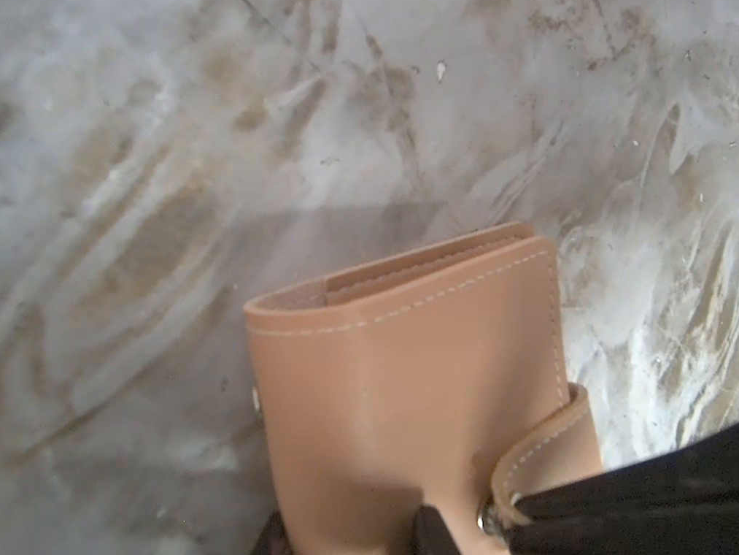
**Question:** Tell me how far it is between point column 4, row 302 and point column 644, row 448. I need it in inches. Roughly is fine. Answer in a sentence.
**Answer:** In the real scene, point column 4, row 302 and point column 644, row 448 are separated by 7in, point to point.

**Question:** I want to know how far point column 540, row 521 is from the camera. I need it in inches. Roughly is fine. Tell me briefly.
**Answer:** The depth at point column 540, row 521 is 4in.

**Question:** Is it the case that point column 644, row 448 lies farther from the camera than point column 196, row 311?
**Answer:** Yes.

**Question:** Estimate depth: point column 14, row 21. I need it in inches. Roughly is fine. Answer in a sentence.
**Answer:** The distance from the camera to point column 14, row 21 is 3in.

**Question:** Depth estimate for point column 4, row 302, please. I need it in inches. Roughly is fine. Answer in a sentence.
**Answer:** The estimated depth of point column 4, row 302 from the camera is 3in.

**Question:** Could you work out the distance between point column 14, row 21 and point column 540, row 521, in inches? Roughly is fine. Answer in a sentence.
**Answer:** Point column 540, row 521 lies at a distance from point column 14, row 21 of about 5in.

